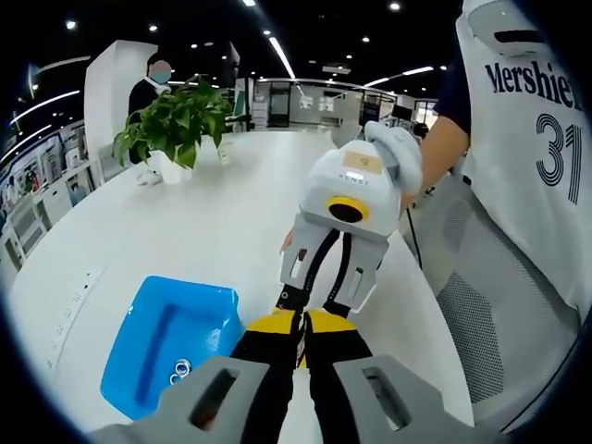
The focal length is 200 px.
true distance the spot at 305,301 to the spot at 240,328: 9.9 cm
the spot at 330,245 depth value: 18.0 cm
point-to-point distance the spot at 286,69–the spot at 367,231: 668.7 cm
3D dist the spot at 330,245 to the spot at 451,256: 25.3 cm
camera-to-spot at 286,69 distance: 473.8 cm
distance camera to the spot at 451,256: 26.2 cm
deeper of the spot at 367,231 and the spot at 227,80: the spot at 227,80
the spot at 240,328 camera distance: 19.5 cm
